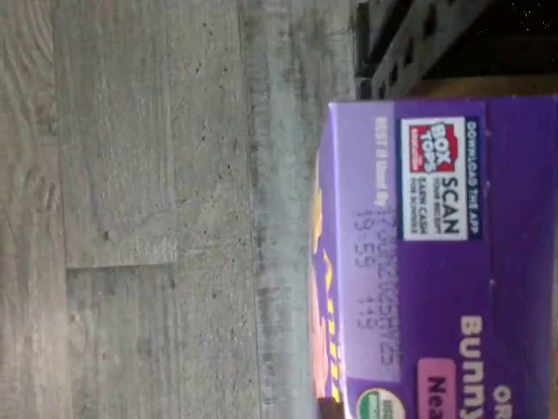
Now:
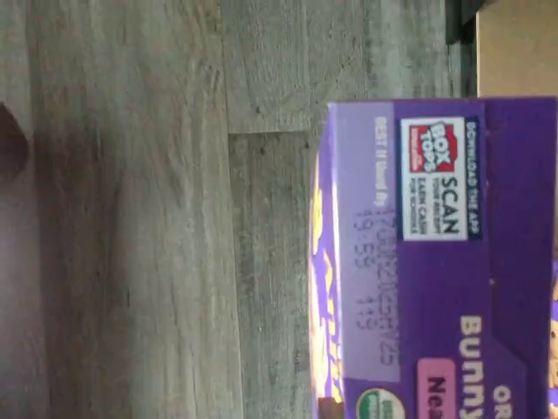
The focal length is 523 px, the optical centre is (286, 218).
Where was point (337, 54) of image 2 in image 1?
[213, 162]
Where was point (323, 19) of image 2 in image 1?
[194, 116]
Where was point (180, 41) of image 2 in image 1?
[4, 146]
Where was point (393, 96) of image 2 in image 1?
[288, 217]
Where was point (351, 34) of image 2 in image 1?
[231, 135]
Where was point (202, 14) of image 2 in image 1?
[32, 110]
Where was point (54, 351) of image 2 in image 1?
out of view
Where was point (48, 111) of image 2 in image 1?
out of view
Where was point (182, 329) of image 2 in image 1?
out of view
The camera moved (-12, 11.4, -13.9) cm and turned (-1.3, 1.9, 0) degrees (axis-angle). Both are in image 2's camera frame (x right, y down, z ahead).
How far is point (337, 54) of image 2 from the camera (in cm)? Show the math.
In image 1: (213, 162)
Lens distortion: small
With the camera's turn undone = (213, 162) rotated by (1.3, -1.9, 0) degrees = (195, 150)
Disparity in x = 195 − 337 = -142 px
Pixels from centre = 195 − 286 = -91 px
Depth = (focal length × move right − pixels from centre × move ahead) ÷ disparity = (523 × (-12) − (-91) × (-13.9)) ÷ (-142) = (-6276 − 1264.9) ÷ (-142) = -7540.9 ÷ (-142) = 53.1 cm
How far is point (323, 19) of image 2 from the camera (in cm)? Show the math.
In image 1: (194, 116)
Lens distortion: small
With the camera's turn undone = (194, 116) rotated by (1.3, -1.9, 0) degrees = (176, 103)
Disparity in x = 176 − 323 = -147 px
Pixels from centre = 176 − 286 = -110 px
Depth = (focal length × move right − pixels from centre × move ahead) ÷ disparity = (523 × (-12) − (-110) × (-13.9)) ÷ (-147) = (-6276 − 1529) ÷ (-147) = -7805 ÷ (-147) = 53.1 cm
